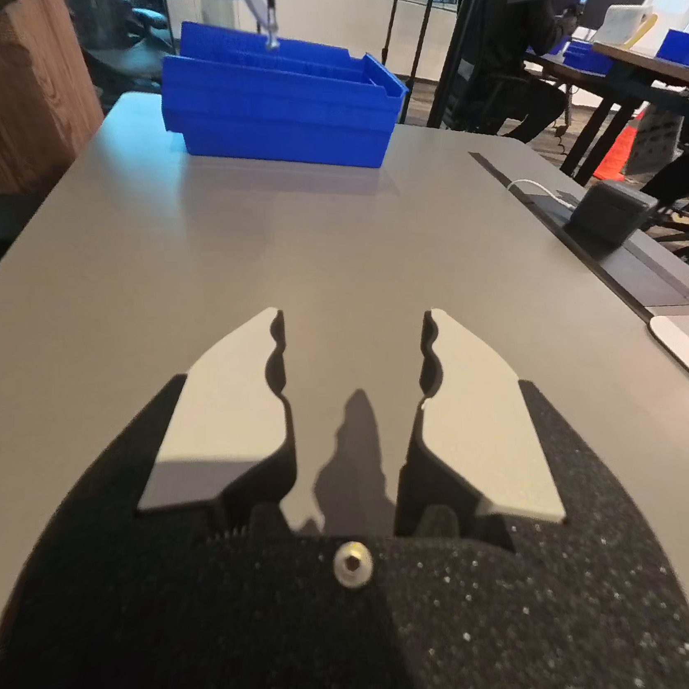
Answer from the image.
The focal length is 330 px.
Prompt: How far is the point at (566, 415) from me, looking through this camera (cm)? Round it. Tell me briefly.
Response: Roughly 25 cm from the viewpoint.

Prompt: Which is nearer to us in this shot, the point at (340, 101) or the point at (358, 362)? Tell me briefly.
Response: The point at (358, 362).

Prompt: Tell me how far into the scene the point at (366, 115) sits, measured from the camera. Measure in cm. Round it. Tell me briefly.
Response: About 42 cm from the camera.

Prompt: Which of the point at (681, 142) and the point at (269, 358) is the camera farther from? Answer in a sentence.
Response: The more distant is the point at (681, 142).

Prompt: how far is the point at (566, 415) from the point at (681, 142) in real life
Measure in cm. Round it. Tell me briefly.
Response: Best guess: 314 cm.

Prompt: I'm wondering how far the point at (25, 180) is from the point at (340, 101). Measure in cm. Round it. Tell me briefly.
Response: Roughly 62 cm.

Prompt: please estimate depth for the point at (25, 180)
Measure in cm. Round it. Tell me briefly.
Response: Close to 62 cm.

